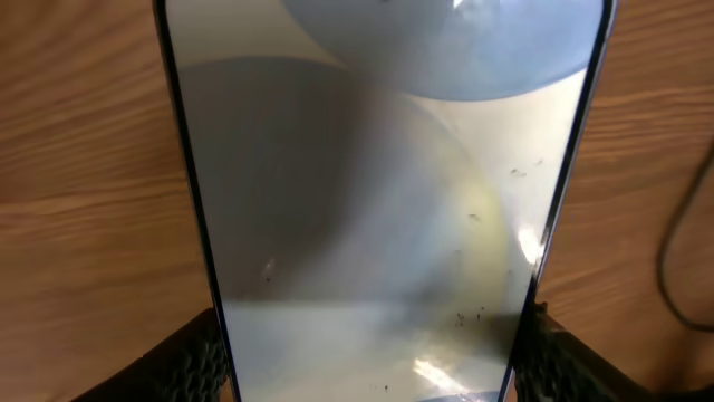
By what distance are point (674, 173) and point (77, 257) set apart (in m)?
0.52

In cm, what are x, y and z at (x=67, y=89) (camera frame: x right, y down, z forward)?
(-19.2, -7.4, 23.8)

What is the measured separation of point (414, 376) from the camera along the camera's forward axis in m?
0.10

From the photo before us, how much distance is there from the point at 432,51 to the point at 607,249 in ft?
1.24

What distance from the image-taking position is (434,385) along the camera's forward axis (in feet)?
0.32

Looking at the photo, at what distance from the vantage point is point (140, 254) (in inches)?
11.05

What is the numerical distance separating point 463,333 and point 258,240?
0.180 feet

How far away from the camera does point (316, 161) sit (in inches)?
2.71

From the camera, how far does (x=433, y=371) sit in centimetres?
9.6

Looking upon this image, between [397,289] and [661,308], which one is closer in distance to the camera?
[397,289]

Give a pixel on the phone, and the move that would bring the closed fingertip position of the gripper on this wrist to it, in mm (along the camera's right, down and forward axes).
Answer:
[379, 190], offset (5, -36, -23)

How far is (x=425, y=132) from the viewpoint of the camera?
6.7cm

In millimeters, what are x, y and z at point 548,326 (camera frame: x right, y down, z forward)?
(44, 29, 83)

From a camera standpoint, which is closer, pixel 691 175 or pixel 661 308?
pixel 691 175

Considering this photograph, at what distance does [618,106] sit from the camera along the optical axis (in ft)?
0.99

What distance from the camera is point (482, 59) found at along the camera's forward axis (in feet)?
0.20

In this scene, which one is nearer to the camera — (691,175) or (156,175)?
(156,175)

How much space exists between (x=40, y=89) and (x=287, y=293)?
263 millimetres
